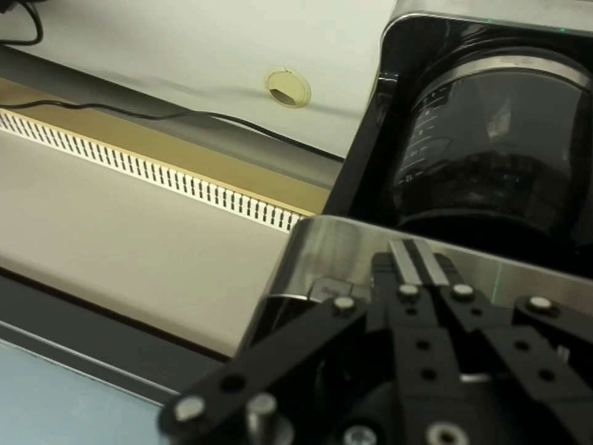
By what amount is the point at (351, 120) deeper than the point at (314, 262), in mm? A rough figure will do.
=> 466 mm
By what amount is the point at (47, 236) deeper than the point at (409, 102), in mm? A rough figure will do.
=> 332 mm
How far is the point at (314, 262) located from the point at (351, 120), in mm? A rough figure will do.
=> 501 mm
